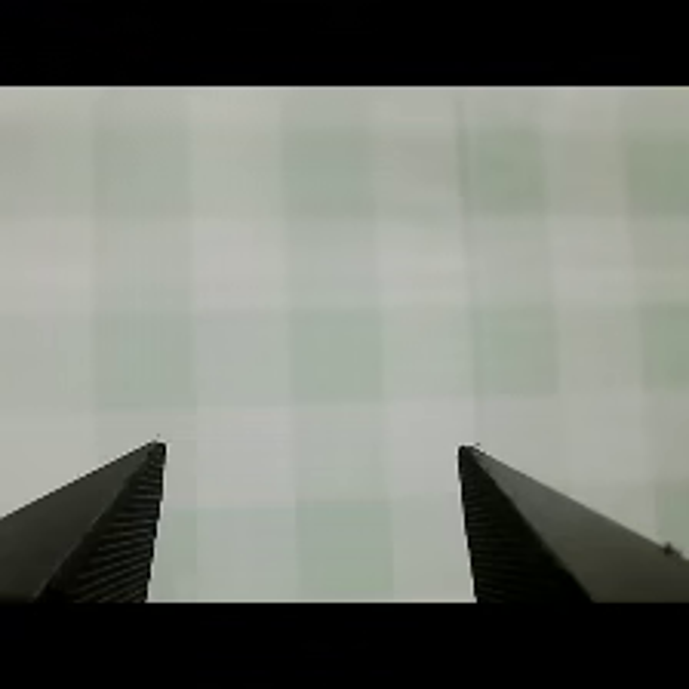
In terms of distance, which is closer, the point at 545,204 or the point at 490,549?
the point at 490,549

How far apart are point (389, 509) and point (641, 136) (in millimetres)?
208

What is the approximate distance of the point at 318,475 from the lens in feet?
0.994

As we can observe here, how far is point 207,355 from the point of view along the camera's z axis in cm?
30.4

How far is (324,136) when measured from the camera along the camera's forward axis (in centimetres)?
32.3

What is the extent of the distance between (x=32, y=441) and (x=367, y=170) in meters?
0.179

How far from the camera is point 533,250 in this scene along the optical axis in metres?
0.330

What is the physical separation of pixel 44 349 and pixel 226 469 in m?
0.087

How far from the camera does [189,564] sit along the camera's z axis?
0.955 feet

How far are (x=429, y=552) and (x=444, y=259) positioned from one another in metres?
0.125

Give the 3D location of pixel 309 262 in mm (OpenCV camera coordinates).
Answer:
(-5, -40, 315)

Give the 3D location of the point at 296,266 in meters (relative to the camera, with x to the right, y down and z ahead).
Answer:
(-0.010, -0.038, 0.314)

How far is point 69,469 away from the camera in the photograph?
0.290 meters

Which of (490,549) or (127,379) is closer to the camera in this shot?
(490,549)

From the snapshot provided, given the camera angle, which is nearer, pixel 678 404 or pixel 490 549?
pixel 490 549

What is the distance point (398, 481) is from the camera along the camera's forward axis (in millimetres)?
307

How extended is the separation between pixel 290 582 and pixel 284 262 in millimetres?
132

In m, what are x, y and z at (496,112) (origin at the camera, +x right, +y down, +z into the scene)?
(0.080, -0.111, 0.336)

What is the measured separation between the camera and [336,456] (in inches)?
11.99

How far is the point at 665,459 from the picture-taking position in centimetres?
32.5

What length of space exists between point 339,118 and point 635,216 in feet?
0.467
